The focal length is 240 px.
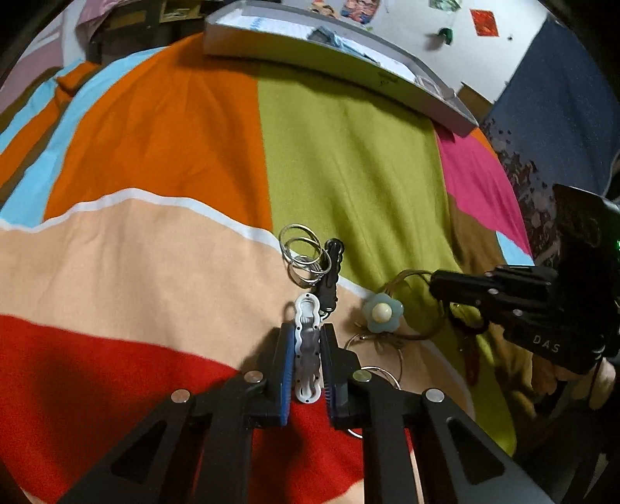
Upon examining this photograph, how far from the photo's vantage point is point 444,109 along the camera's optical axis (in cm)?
20.2

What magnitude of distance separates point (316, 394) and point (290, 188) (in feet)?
0.418

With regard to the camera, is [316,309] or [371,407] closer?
[371,407]

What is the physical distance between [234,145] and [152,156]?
60 millimetres

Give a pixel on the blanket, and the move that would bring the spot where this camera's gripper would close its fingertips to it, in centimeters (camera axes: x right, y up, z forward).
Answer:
[155, 252], offset (-7.4, 4.4, -2.9)

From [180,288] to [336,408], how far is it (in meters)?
0.085

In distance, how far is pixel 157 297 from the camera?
0.308 ft

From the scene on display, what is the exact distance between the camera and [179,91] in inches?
5.46

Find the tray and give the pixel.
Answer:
[349,66]

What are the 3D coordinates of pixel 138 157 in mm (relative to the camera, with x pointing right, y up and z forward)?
(-118, 80, 123)

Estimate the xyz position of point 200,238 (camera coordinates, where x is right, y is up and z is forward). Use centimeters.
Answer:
(-5.6, 1.7, 11.6)

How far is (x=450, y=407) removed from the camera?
5.6 cm

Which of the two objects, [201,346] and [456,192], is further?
[456,192]

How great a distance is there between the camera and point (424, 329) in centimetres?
15.9

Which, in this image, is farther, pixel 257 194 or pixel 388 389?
pixel 257 194

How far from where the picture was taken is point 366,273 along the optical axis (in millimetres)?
160

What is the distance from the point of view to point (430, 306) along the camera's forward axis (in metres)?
0.170

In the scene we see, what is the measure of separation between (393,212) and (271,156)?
106mm

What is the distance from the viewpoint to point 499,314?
0.110 meters

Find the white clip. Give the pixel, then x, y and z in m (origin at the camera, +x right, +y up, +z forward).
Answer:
[308, 351], at (0.001, -0.039, 0.111)
